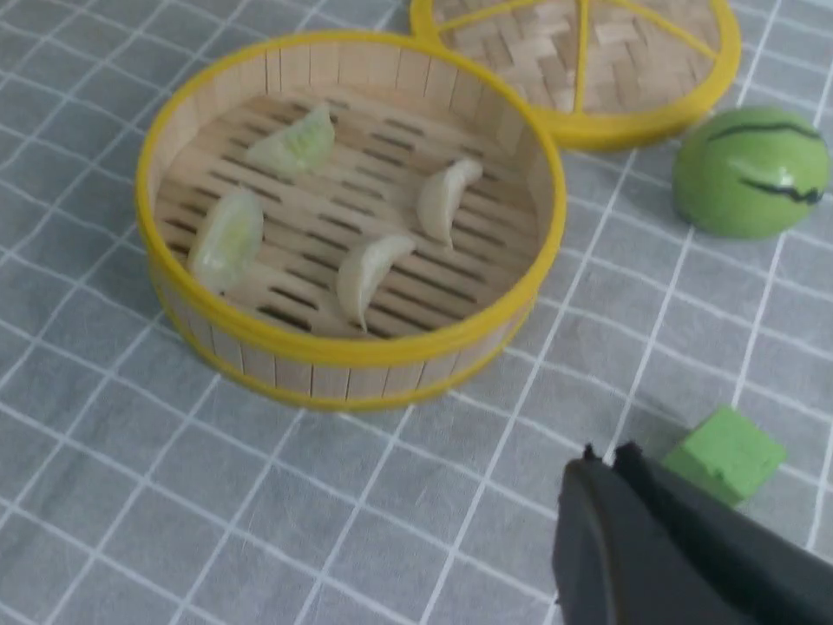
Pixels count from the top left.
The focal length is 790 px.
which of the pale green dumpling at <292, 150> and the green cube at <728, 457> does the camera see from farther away The pale green dumpling.
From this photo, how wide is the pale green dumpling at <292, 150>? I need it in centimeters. Roughly 2.9 cm.
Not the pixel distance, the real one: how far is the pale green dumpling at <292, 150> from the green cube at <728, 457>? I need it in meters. Roughly 0.275 m.
